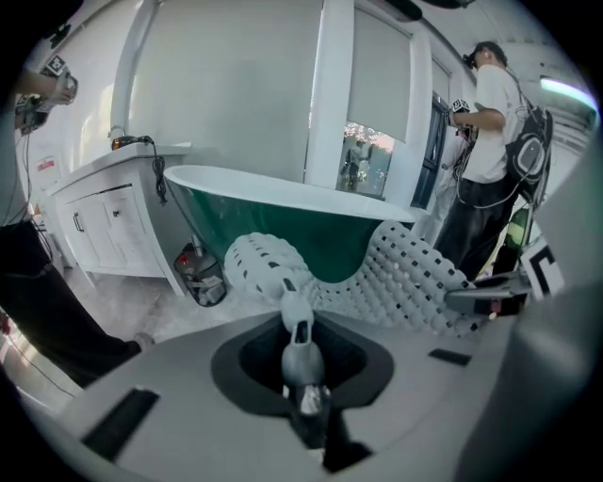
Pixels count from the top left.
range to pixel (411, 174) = 1.165 m
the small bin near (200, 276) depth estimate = 0.578 m
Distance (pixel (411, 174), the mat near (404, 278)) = 1.537 m
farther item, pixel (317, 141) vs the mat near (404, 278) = Pixel (317, 141)
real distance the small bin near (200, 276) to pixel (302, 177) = 1.006 m
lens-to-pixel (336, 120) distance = 0.810 m
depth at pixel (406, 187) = 1.251 m
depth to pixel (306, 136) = 0.958 m
